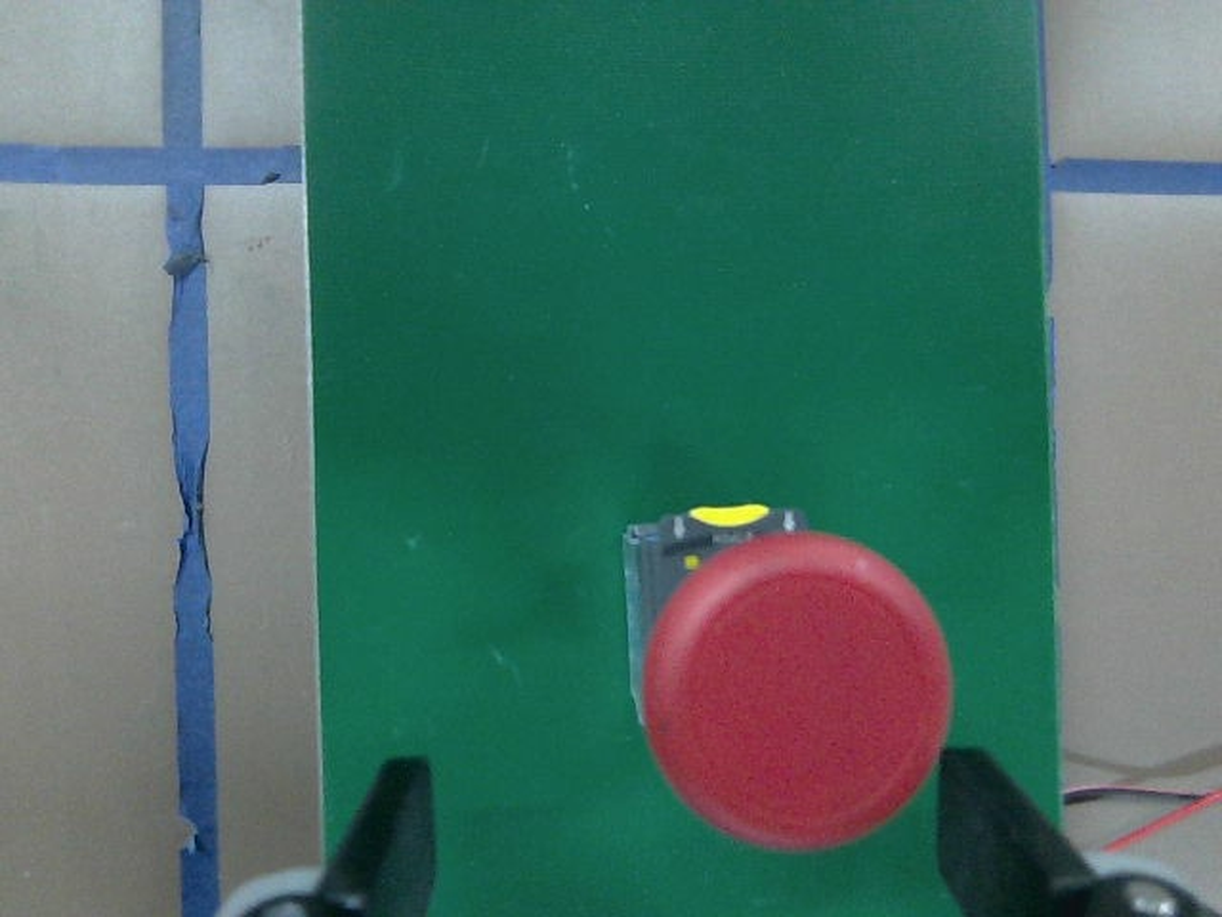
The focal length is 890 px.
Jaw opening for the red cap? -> 50 millimetres
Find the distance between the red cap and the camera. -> 136 millimetres
